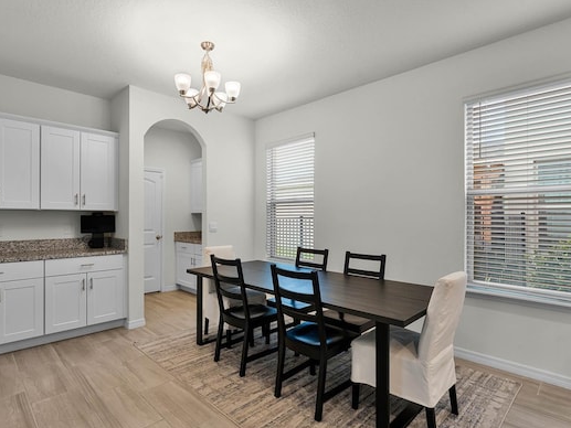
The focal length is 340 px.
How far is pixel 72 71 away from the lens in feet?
11.3

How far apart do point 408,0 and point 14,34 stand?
10.5 ft

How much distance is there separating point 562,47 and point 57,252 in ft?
16.9

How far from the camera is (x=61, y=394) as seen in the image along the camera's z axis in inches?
95.3

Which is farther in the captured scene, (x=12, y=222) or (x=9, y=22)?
(x=12, y=222)

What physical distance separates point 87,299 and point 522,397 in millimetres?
4091

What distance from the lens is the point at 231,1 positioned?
2391mm

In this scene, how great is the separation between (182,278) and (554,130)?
5.19 metres

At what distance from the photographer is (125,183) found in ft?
12.9

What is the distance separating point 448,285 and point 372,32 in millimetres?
2171

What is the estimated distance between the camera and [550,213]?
2865 mm

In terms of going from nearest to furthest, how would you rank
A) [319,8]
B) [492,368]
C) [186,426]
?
[186,426], [319,8], [492,368]

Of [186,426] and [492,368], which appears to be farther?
[492,368]

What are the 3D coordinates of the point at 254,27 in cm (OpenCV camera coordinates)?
(-26, -153, 274)

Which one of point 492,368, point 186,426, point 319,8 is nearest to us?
point 186,426

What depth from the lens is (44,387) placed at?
251 cm

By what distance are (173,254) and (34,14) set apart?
405cm

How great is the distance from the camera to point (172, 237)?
5.82 meters

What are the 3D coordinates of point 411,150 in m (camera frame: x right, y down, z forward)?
(1.30, -0.66, 3.63)

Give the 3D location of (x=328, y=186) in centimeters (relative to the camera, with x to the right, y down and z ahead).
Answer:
(54, -35, 437)

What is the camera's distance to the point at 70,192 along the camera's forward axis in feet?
12.1

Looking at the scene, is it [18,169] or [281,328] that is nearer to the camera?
[281,328]

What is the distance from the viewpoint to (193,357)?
311 cm
